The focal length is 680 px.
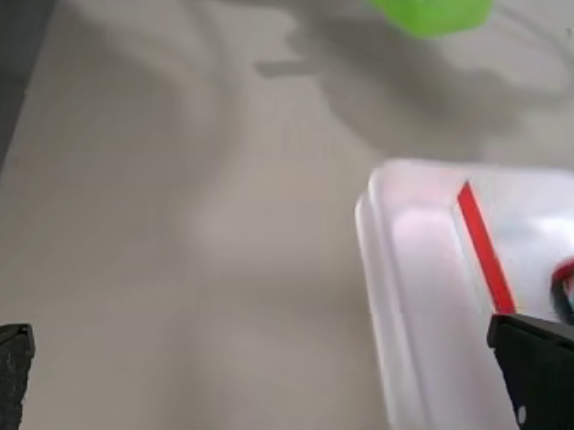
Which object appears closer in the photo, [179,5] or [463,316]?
[463,316]

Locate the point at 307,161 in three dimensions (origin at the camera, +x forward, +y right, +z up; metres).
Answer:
(0.272, 0.008, 0.020)

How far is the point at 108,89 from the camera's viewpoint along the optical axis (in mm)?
292

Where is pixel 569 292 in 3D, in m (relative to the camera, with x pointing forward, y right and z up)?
(0.208, 0.083, -0.023)

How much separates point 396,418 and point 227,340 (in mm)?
55

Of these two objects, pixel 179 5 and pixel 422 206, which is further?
pixel 179 5

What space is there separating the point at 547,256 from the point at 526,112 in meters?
0.092

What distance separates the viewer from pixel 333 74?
0.320 m

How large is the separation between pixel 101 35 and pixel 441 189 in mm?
179

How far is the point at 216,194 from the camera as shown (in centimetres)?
25.2

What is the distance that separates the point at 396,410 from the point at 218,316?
0.198 feet

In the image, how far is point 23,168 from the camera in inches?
9.84

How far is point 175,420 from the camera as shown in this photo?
0.596 ft

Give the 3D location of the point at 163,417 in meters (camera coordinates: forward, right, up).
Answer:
(0.182, -0.034, -0.056)

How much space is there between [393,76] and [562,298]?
0.486ft

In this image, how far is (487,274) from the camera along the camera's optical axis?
0.739 ft

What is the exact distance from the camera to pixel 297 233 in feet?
0.795

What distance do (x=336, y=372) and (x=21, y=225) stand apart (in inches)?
4.66

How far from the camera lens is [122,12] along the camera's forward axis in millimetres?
340

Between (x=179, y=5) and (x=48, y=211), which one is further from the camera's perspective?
(x=179, y=5)

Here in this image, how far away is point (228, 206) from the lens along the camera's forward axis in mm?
248
